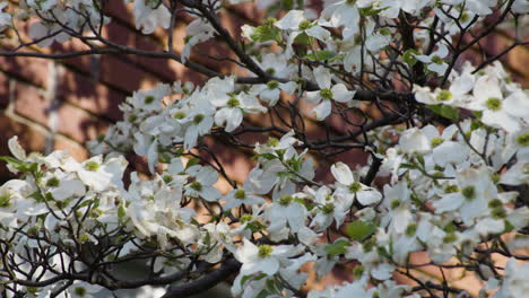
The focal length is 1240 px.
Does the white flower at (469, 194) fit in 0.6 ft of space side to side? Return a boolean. True
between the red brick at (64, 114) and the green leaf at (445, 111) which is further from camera The red brick
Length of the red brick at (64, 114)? 0.6 ft
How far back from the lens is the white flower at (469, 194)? 5.2 ft
